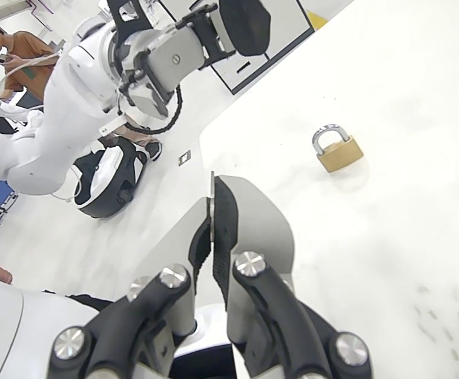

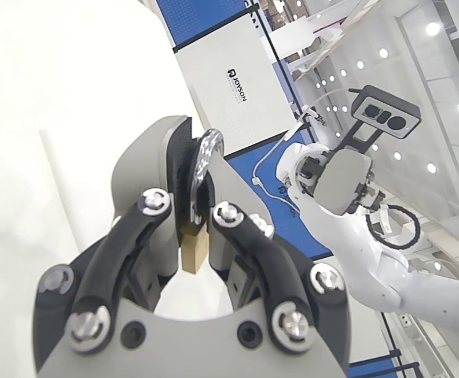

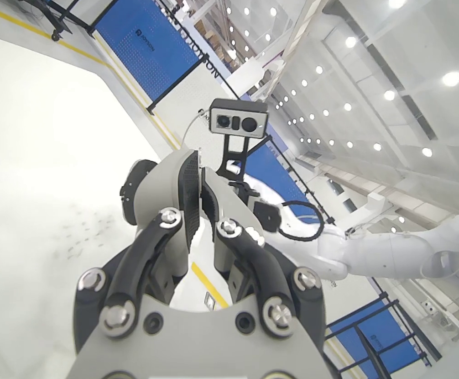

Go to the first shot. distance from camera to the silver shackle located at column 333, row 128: 0.33 m
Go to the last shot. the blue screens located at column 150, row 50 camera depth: 2.92 m
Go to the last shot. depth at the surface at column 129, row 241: 0.36 m
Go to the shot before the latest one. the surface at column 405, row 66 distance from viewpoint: 4.93 m
